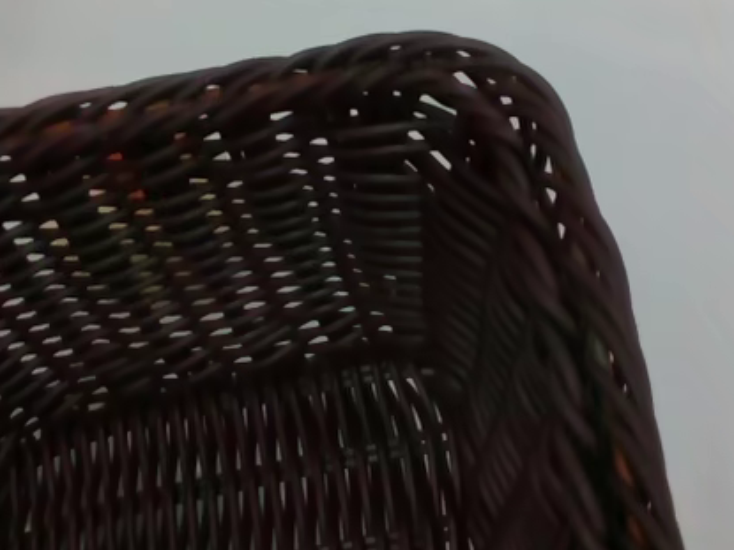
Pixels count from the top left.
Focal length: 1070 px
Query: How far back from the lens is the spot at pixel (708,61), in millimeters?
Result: 444 mm
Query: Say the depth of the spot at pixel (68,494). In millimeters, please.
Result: 325 mm
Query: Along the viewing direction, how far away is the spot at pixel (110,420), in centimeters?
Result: 33.8 cm
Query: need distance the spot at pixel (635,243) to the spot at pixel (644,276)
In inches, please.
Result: 0.6 in
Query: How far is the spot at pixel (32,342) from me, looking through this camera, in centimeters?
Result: 31.7 cm
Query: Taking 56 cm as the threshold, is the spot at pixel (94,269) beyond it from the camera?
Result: no
